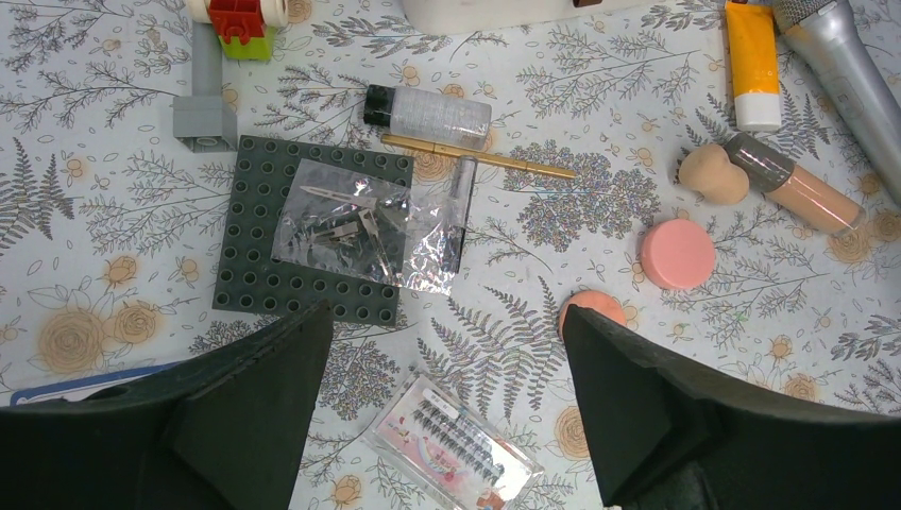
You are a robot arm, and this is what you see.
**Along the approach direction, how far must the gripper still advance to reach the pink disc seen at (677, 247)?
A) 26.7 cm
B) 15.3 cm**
B

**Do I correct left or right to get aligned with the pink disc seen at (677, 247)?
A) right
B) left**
A

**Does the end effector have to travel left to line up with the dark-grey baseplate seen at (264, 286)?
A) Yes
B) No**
A

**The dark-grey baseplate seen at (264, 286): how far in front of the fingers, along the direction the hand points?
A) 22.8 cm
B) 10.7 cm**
B

